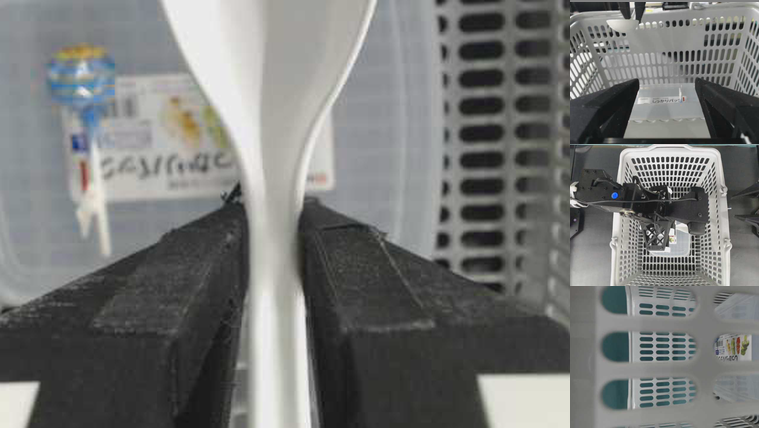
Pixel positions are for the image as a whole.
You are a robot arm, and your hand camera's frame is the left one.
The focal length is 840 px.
how far between the spot at (173, 127) and the lollipop seen at (80, 86)
Give it in cm.
Answer: 4.6 cm.
how far between the spot at (40, 67) and the spot at (359, 212)
Give it in cm.
Answer: 15.2 cm.
how far between the spot at (453, 229) and the spot at (377, 16)
Give it in cm.
Answer: 14.0 cm.
how far between the spot at (501, 139) and the spot at (71, 54)
Give it in cm.
Answer: 23.2 cm.
